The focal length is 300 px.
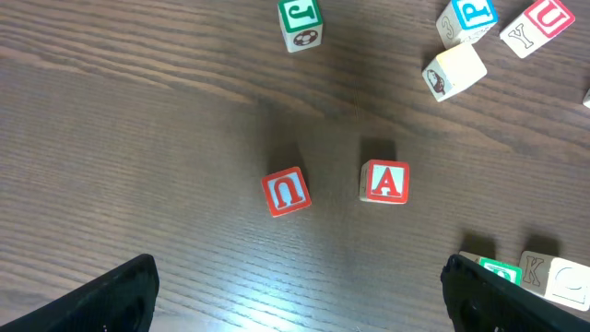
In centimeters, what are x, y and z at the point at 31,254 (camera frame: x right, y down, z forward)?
(-21.9, 7.3, 24.5)

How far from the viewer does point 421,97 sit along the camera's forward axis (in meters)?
0.26

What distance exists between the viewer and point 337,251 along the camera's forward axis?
240mm

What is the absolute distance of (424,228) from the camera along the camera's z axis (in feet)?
0.79

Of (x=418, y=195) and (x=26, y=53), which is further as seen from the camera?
(x=26, y=53)

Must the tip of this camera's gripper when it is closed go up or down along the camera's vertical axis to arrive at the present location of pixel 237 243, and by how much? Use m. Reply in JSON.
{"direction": "down", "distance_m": 0.028}

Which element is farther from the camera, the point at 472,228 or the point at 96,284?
the point at 472,228

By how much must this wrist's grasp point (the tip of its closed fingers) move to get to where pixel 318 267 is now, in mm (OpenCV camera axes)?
(18, 47, 144)

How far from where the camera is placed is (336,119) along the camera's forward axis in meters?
0.26

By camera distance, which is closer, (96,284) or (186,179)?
(96,284)

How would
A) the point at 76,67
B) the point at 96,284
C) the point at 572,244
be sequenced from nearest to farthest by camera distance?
the point at 96,284
the point at 572,244
the point at 76,67

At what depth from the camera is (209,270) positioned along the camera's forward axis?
240mm

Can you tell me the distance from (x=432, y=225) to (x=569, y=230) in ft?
0.36

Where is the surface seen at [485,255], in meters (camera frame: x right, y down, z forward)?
(0.151, 0.072, 0.238)

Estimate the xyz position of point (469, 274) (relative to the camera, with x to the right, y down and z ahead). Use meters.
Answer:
(0.047, 0.029, 0.080)

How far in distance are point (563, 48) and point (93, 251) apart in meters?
0.44

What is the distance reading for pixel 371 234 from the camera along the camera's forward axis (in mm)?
242

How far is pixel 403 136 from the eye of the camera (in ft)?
0.83

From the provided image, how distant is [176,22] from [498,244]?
1.099 feet

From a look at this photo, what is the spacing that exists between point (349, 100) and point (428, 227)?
0.12 meters

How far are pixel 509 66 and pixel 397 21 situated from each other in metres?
0.10

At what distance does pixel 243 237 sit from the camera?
24.3 cm

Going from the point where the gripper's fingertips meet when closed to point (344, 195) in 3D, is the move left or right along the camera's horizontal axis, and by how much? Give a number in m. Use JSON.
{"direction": "right", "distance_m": 0.040}

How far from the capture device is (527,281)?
0.22m

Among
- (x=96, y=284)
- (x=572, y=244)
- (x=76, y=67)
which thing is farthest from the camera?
(x=76, y=67)

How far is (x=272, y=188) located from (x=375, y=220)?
0.09 metres

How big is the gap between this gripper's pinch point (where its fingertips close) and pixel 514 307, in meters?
0.06
